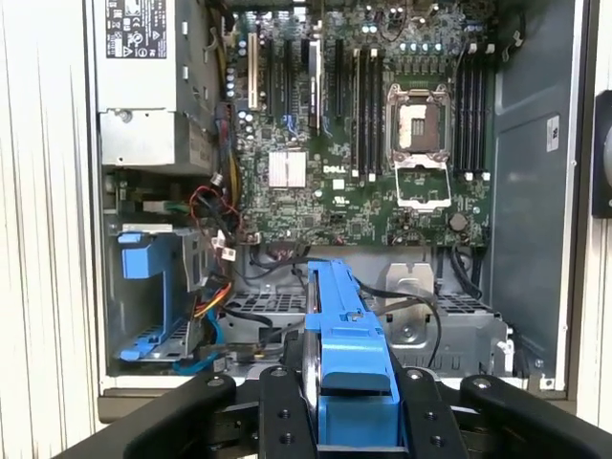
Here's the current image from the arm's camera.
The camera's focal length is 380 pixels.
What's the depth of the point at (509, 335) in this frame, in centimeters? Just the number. 33.6
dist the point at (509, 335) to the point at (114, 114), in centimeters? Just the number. 39.2
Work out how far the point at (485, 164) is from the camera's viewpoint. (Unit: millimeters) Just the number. 460
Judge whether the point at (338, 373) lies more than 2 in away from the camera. yep
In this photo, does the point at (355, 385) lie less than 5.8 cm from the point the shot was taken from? nope
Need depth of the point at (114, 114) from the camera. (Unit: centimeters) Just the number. 31.4
